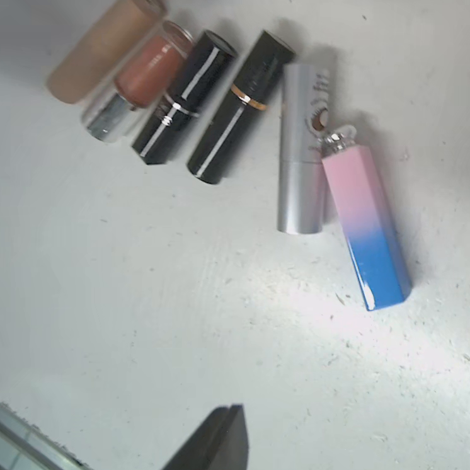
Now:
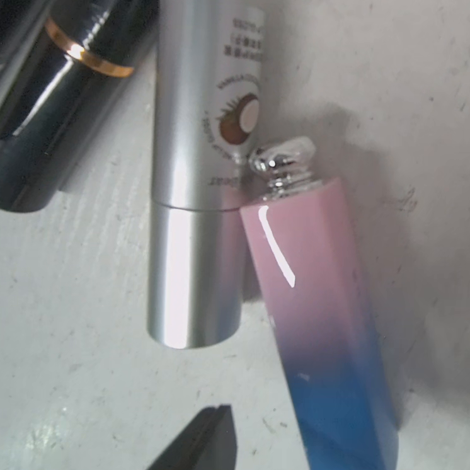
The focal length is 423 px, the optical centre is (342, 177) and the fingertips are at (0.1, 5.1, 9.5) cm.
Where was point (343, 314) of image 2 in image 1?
[373, 206]
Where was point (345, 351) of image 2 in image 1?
[375, 226]
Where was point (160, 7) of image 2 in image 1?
[283, 72]
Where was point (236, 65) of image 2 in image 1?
[318, 94]
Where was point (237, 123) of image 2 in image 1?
[319, 121]
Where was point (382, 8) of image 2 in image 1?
[384, 63]
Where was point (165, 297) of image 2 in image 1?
[288, 208]
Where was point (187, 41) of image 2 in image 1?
[296, 85]
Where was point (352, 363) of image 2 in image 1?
[379, 230]
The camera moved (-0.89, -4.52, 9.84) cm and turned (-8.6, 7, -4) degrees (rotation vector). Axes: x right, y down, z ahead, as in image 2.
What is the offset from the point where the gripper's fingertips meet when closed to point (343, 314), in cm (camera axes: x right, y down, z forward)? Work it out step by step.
Match in image 1: (373, 206)
Lens distortion: small
Corrected for the turn = (373, 206) rotated by (8.6, -7, 4) degrees = (321, 143)
Parallax in y = 143 - 314 = -171 px
Pixels from centre = 143 - 177 = -34 px
Depth = (focal length * move down - pixels from centre * move ahead) / parallax = (423 * (-4.52) - (-34) * 9.84) / (-171) = (-1911.96 - (-334.56)) / (-171) = -1577.4 / (-171) = 9.2 cm
Right of the camera: about 0.0 cm
Down from the camera: about 2.8 cm
From the fingertips = (right, down, depth) - fingertips = (0.0, 2.8, 9.2) - (0.1, 5.1, 9.5) = (-0.1, -2.3, -0.3) cm
Would closing now pinch that exact spot? no
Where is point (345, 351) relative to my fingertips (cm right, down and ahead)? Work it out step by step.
Match in image 1: (375, 226)
Lens distortion: small
Corrected for the turn = (375, 226) rotated by (8.6, -7, 4) degrees = (322, 163)
Parallax in y = 163 - 351 = -188 px
Pixels from centre = 163 - 177 = -14 px
Depth = (focal length * move down - pixels from centre * move ahead) / parallax = (423 * (-4.52) - (-14) * 9.84) / (-188) = (-1911.96 - (-137.76)) / (-188) = -1774.2 / (-188) = 9.4 cm
Right of the camera: about 0.0 cm
Down from the camera: about 3.6 cm
From the fingertips = (right, down, depth) - fingertips = (0.0, 3.6, 9.4) - (0.1, 5.1, 9.5) = (-0.1, -1.5, -0.1) cm
Would closing now pinch that exact spot? maybe
